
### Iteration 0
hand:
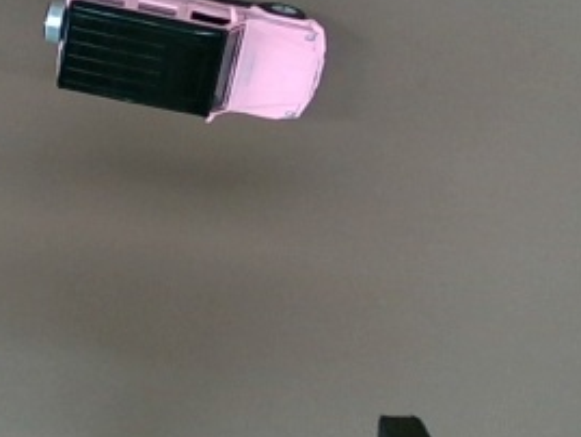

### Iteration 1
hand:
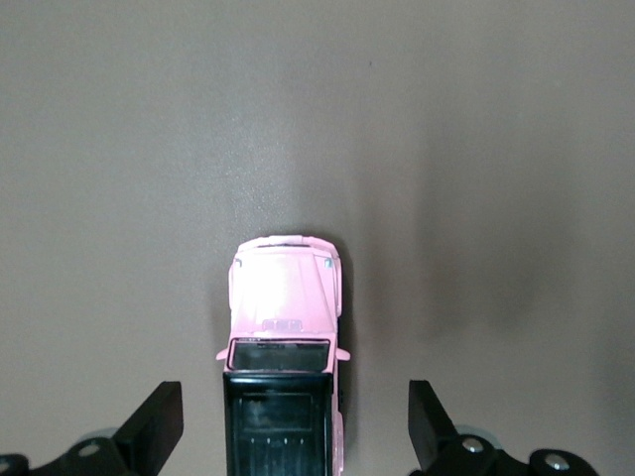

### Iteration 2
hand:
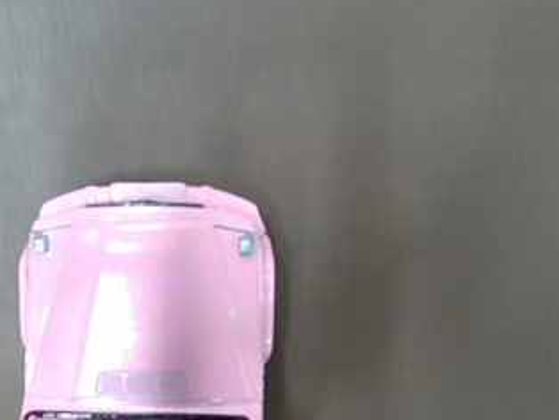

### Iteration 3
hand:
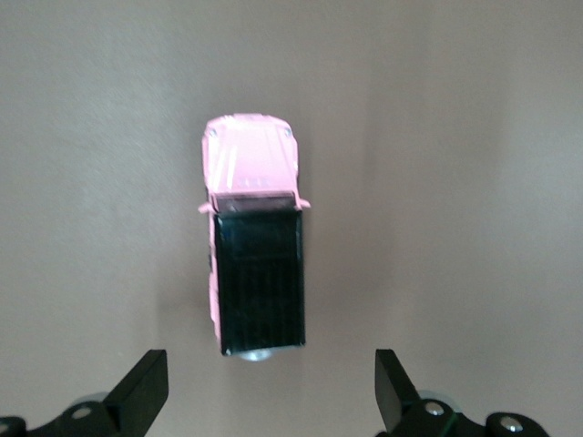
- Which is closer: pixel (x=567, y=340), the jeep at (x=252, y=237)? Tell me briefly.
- The jeep at (x=252, y=237), by the look of it.
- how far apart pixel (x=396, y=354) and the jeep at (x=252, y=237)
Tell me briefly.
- Roughly 141 millimetres in a straight line.
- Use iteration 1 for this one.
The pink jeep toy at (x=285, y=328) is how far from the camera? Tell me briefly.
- It's 165 millimetres away.
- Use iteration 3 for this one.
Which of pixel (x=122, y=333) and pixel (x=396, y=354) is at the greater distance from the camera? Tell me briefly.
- Pixel (x=396, y=354) sits farther back.
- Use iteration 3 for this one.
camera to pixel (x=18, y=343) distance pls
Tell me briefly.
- Looks like 192 millimetres.
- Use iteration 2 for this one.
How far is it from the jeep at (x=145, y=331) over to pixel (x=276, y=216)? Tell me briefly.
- Approximately 42 millimetres.
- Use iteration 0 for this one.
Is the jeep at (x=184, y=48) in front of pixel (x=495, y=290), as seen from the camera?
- yes
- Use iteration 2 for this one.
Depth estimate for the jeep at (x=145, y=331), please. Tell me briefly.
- About 126 millimetres from the camera.
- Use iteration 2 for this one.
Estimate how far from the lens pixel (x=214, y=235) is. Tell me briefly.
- Depth: 133 millimetres.
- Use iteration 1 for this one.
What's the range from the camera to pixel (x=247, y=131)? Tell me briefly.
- 183 millimetres.
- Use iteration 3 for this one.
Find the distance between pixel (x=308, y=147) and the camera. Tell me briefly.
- Approximately 214 millimetres.
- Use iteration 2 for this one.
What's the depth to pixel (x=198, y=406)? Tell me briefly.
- The camera is 124 millimetres from pixel (x=198, y=406).
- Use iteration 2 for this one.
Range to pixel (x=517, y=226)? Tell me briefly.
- 159 millimetres, roughly.
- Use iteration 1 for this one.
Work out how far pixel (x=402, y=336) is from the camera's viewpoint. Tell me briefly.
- 188 millimetres or so.
